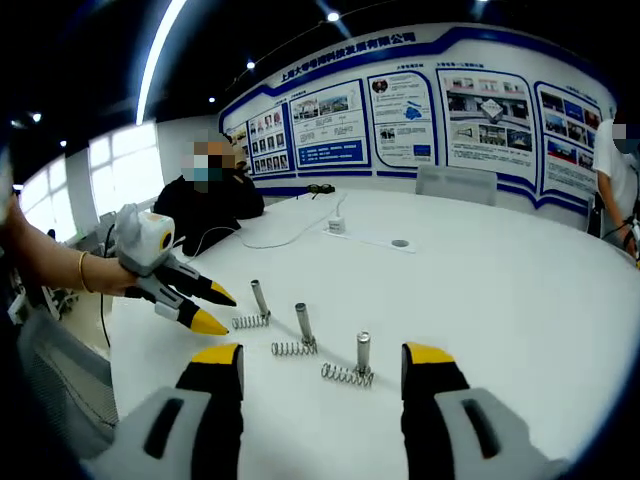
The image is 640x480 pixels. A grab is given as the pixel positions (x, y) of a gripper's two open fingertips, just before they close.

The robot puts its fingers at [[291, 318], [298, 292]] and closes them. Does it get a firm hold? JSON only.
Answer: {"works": false, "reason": "misses"}

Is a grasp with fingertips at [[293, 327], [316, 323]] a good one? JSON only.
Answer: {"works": true}

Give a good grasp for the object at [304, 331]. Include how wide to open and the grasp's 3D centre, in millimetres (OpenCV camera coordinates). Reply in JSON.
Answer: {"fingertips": [[279, 331], [329, 320]], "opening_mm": 58, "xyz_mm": [-21, 89, 224]}

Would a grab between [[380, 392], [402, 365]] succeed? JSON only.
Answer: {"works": false, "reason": "misses"}

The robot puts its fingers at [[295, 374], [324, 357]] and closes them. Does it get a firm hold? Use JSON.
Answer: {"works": false, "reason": "misses"}

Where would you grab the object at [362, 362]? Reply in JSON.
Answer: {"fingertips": [[352, 367], [376, 348]]}

